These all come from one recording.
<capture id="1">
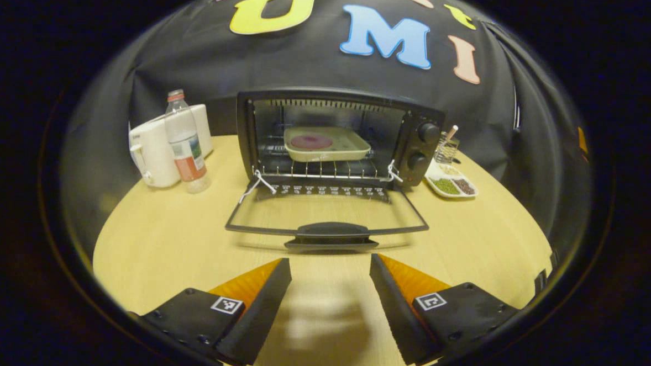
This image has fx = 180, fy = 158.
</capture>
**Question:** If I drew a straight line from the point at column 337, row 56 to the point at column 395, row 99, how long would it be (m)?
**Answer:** 0.392

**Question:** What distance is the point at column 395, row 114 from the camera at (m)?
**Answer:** 0.276

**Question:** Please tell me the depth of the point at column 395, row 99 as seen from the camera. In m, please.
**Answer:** 0.232

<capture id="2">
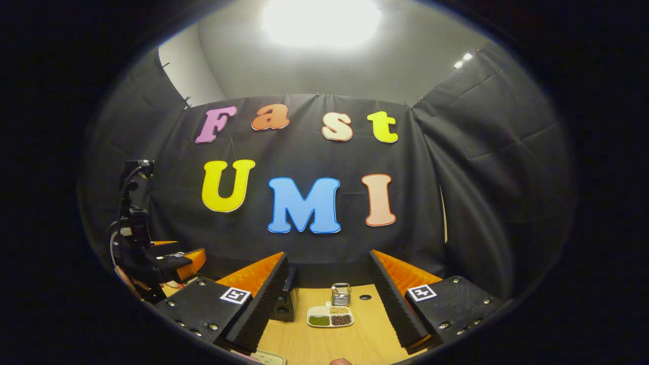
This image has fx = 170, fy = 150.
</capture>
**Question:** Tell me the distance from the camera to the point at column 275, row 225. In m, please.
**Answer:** 0.696

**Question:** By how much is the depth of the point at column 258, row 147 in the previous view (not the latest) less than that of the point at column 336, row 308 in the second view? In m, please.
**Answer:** 0.146

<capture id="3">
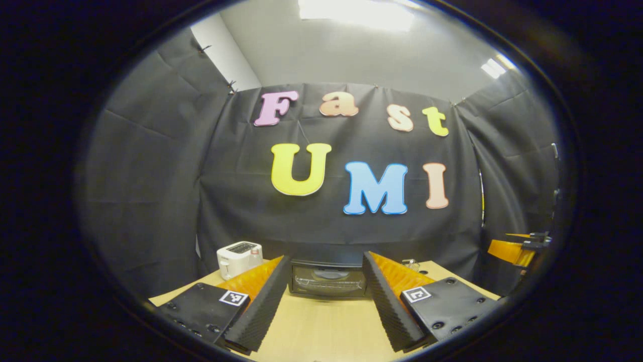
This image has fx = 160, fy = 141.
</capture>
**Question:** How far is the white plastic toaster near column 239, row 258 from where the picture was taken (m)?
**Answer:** 0.505

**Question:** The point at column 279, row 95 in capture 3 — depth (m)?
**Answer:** 1.007

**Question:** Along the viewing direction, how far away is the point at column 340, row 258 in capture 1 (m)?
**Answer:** 0.221

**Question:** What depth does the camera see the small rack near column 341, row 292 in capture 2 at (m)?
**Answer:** 0.502

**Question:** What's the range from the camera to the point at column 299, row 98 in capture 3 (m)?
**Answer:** 0.991

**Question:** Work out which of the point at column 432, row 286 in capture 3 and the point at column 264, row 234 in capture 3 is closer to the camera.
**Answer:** point at column 432, row 286 in capture 3

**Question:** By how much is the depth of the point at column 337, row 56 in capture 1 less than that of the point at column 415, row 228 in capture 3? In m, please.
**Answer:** 0.354

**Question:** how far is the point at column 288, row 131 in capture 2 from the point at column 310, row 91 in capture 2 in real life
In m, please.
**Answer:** 1.782

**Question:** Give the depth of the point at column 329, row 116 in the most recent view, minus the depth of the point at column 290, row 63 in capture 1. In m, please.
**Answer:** 0.498

